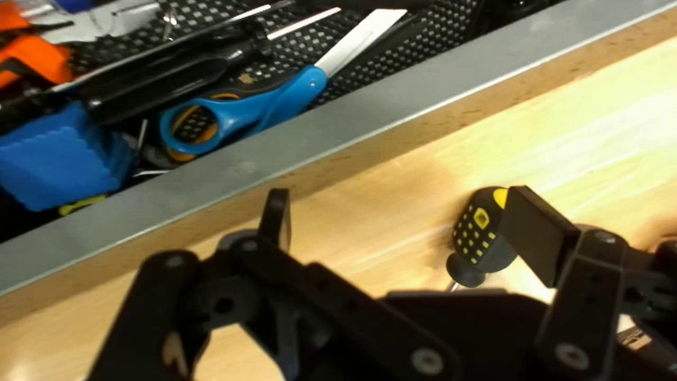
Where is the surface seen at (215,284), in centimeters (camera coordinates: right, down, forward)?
(-3.3, 2.5, 10.3)

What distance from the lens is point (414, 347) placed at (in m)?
0.073

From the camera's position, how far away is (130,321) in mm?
85

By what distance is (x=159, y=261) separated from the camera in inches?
4.16

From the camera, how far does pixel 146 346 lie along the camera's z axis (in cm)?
7.8

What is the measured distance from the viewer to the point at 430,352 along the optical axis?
72 mm

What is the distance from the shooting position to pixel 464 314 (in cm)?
9.0

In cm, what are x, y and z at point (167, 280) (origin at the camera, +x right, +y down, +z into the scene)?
(-4.4, 2.2, 9.8)

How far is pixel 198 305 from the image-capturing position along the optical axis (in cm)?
10.2

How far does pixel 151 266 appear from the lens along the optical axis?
0.103 meters

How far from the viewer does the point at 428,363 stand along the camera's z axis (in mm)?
70
